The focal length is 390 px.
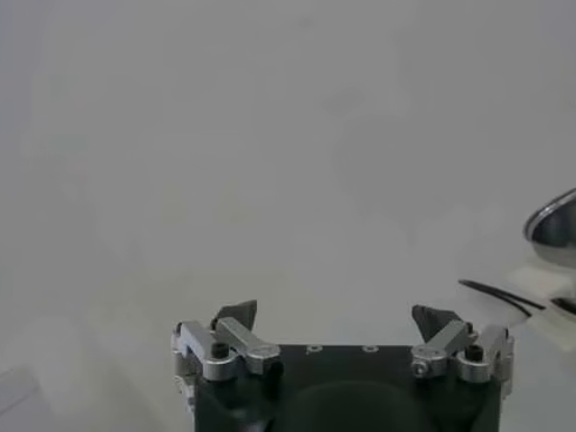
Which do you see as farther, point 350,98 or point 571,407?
point 350,98

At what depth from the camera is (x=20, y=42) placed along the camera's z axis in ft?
2.183

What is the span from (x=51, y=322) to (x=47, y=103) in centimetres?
36.9

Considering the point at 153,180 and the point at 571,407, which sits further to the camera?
the point at 153,180

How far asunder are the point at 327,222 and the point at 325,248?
4.4 centimetres

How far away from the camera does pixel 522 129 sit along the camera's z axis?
61.5cm

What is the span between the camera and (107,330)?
68.1 centimetres

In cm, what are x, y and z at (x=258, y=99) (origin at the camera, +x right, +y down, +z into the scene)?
(-4.7, -19.2, 64.1)

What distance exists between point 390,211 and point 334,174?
112 millimetres

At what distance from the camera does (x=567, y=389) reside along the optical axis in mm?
463

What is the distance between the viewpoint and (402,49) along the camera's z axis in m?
0.619

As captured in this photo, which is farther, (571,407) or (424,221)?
(424,221)

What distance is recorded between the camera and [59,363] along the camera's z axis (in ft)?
2.264

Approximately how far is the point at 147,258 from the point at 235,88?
32.0 centimetres

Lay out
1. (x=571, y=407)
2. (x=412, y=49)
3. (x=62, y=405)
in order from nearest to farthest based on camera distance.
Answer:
(x=571, y=407), (x=412, y=49), (x=62, y=405)

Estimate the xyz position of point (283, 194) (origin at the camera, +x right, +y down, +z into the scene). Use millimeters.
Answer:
(-6, -36, 648)

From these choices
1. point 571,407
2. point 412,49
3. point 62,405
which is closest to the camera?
point 571,407

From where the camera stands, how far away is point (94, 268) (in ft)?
2.213

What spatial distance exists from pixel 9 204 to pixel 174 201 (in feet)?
0.916

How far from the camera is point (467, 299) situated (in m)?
0.642

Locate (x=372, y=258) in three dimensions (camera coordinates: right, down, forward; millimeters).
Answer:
(144, 72, 647)

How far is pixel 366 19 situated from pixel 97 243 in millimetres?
581

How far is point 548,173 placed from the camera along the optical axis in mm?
618
